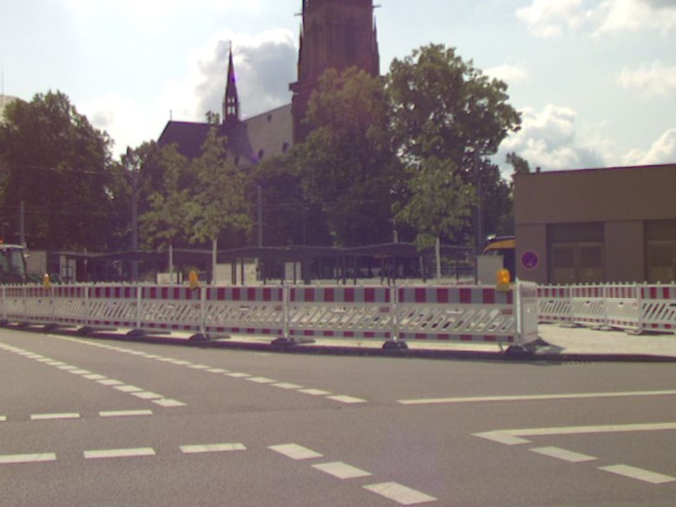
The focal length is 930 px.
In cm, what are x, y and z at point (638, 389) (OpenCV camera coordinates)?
(335, 148, 1076)

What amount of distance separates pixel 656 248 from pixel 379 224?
48.9 m

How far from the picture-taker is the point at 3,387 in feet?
35.3

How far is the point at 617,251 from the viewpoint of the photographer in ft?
99.6

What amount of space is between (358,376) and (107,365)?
407 cm

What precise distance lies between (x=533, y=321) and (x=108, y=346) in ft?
27.4

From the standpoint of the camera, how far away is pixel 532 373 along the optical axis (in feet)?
41.7

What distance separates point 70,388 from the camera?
10796 mm

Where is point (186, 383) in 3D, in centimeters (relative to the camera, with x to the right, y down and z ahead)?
(-189, 155, 1136)

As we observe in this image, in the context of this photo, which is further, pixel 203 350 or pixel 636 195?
pixel 636 195

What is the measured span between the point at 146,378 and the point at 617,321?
13772 mm

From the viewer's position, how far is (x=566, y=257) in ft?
103

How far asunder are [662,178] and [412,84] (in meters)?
50.8

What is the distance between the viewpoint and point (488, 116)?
76360 mm

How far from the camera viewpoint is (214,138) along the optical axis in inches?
1024

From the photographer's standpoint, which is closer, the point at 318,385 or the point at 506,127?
the point at 318,385

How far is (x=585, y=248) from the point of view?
31.1m

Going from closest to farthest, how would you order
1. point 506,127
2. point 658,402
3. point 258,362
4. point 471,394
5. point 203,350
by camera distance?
point 658,402, point 471,394, point 258,362, point 203,350, point 506,127

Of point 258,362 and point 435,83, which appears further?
point 435,83

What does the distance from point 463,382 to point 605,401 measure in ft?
7.35

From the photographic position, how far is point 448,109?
80288mm

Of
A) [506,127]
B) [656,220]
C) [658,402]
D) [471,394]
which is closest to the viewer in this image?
[658,402]

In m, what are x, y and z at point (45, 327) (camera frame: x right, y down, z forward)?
(-8.00, 1.96, 24.84)
